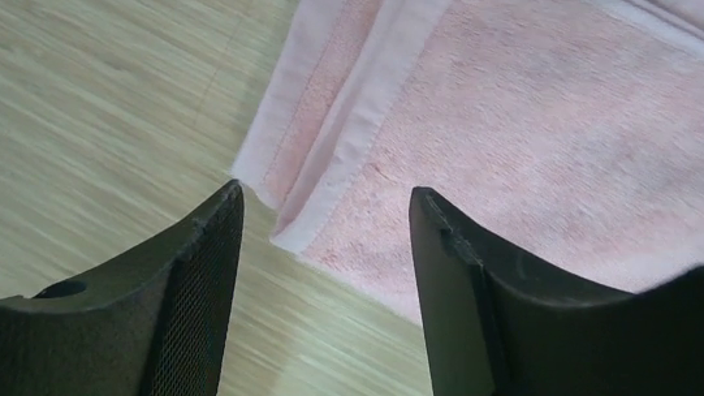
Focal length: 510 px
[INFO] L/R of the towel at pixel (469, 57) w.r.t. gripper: Right
